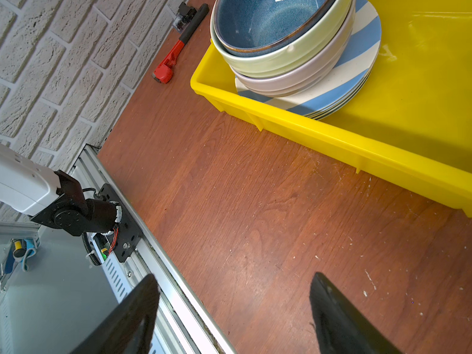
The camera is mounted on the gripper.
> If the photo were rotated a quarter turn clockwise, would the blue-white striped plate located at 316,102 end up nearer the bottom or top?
bottom
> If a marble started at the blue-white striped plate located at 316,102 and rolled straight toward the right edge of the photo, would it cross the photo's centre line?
no
